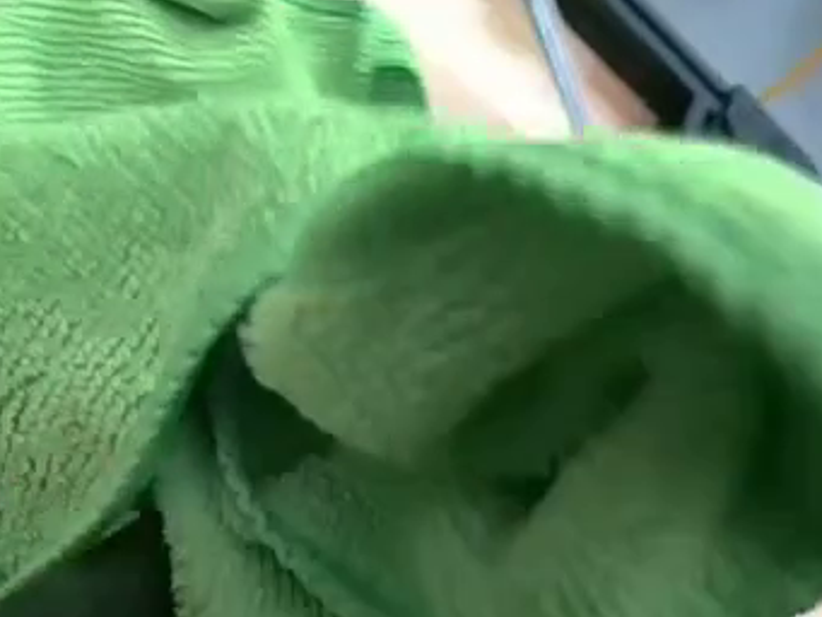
how do i move the hand so it points straight at the green towel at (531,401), left/right and up/down
a) right by 0.4 inches, up by 1.2 inches
b) right by 0.4 inches, down by 1.2 inches
a)
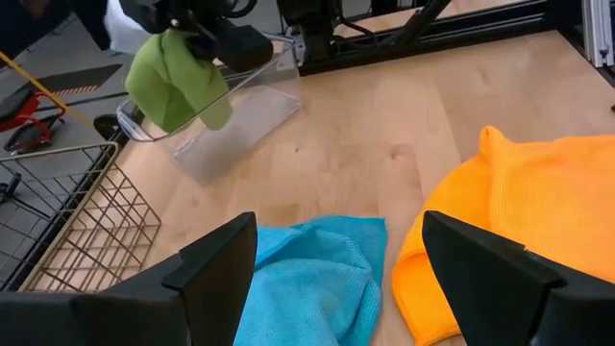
how do i move the hand so it points straight at the green towel at (176,83), left/right and up/down
a) right by 6.5 inches, down by 1.3 inches
b) left by 6.5 inches, up by 1.3 inches
c) left by 6.5 inches, down by 1.3 inches
d) right by 6.5 inches, up by 1.3 inches
b)
